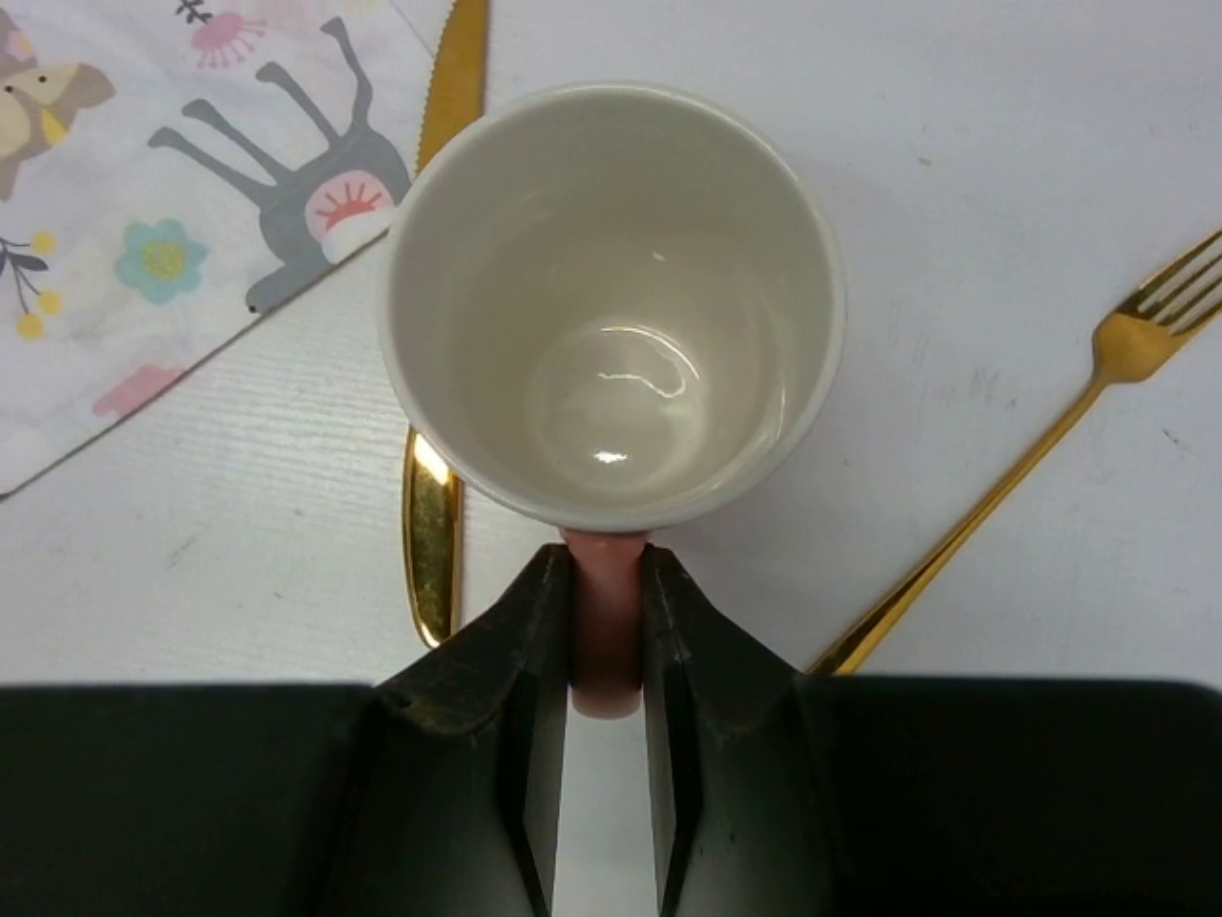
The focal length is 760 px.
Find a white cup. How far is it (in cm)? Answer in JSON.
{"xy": [613, 304], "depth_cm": 17.4}
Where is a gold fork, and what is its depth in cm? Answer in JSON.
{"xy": [1165, 314], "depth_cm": 24.0}
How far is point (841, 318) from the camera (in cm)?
12.6
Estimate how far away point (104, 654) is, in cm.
22.3
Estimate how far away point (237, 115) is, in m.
0.235
